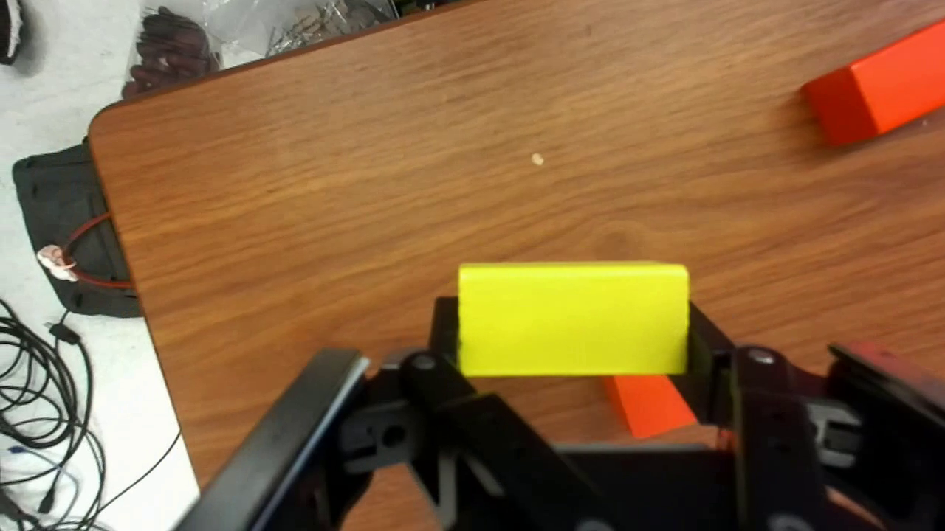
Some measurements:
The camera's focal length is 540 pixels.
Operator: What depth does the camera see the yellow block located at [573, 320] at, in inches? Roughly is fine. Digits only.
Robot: 6
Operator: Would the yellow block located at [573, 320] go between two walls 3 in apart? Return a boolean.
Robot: true
